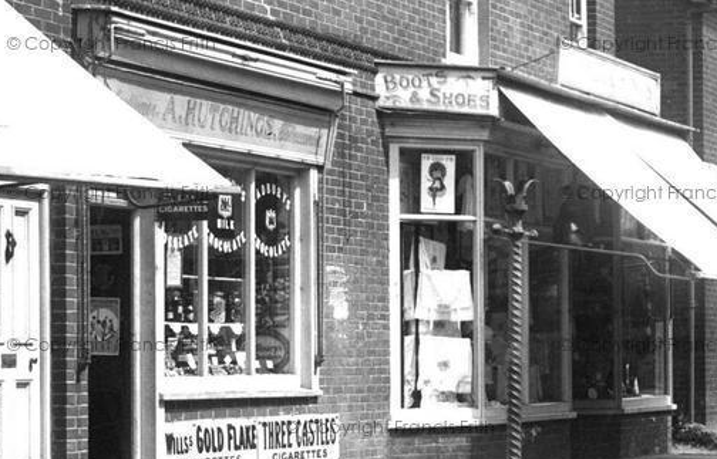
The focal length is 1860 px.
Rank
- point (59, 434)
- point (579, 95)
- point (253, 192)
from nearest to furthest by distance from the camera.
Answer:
point (59, 434) < point (253, 192) < point (579, 95)

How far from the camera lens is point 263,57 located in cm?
1529

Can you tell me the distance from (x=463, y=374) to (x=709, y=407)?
9347 mm

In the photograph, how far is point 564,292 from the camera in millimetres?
20593

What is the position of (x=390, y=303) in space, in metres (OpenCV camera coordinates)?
(0.30, 0.70, 17.69)

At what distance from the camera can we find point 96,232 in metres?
14.3

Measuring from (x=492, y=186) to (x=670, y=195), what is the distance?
2.21 meters

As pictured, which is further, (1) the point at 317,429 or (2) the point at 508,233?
(1) the point at 317,429

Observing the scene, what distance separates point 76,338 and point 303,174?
12.1 ft

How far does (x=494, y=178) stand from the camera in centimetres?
1865

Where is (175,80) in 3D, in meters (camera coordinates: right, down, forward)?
(-1.40, -1.14, 14.26)

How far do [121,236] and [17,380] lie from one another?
1.73 meters

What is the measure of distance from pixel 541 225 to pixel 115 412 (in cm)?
713

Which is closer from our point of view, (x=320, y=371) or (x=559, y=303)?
(x=320, y=371)

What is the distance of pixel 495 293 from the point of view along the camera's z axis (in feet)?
61.3

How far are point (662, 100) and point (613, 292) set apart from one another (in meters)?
6.29

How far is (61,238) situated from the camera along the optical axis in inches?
519

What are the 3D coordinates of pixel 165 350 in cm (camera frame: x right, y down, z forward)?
(-151, 94, 1462)

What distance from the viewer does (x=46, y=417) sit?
13.1m

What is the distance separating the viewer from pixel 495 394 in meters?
18.7

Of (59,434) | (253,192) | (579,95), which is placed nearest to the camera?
(59,434)

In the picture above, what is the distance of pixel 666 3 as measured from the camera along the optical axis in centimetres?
2711

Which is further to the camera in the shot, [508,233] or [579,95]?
[579,95]
